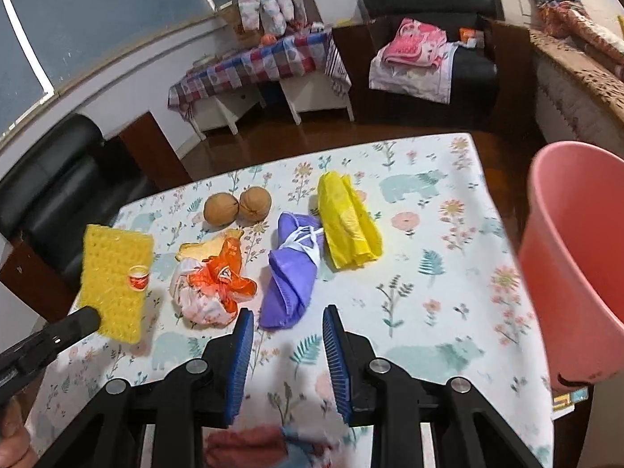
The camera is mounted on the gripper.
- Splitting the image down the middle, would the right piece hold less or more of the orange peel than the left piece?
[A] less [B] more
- [A] less
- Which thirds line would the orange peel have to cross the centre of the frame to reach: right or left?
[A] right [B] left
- [A] right
